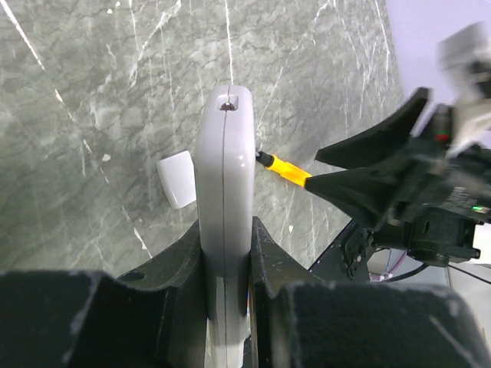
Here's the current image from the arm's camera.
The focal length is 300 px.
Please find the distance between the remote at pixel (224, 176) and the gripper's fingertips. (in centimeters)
Roughly 7.2 centimetres.

